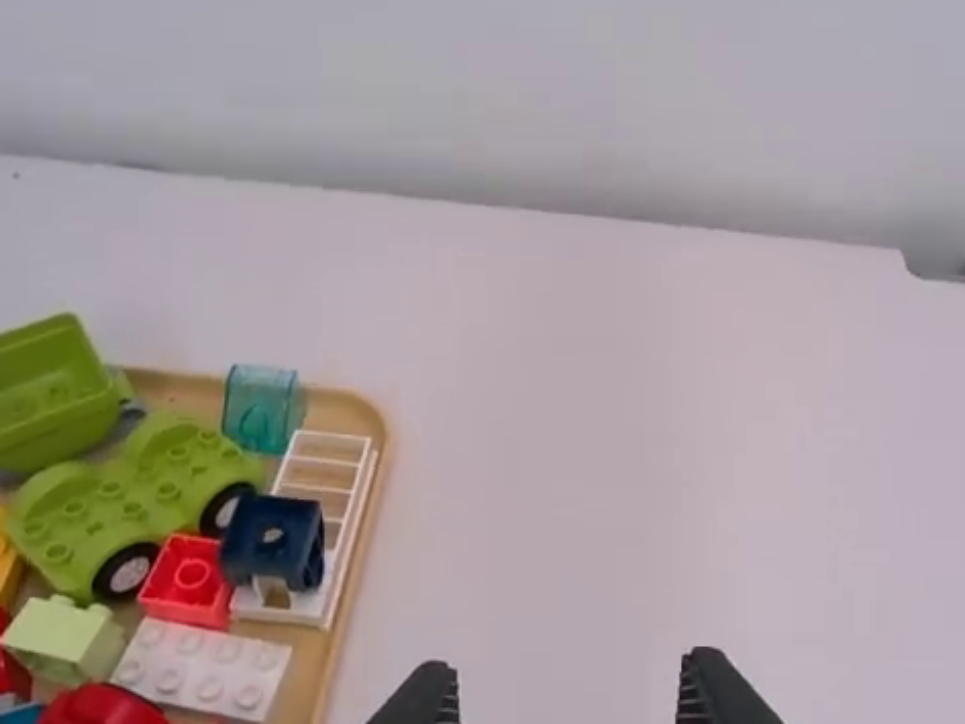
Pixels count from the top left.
In a pixel editor, which arrow, right or left, would you hold to drag a marker placed on the pale green block at (68, 635) over to the dark blue block at (276, 543)?
Right.
Assuming the lens faces north, is the pale green block at (68, 635) east or west of the dark blue block at (276, 543)?
West.
To come at the small red block at (186, 578) from its side facing away from the gripper, should you approach it from its left or right, in the camera's view?
Left.
